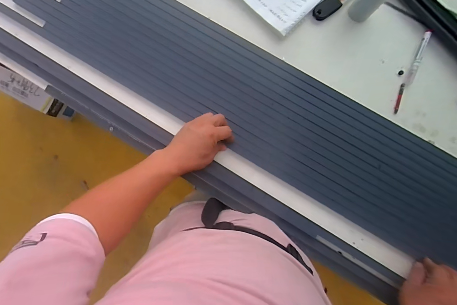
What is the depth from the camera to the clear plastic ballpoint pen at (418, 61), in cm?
50.9
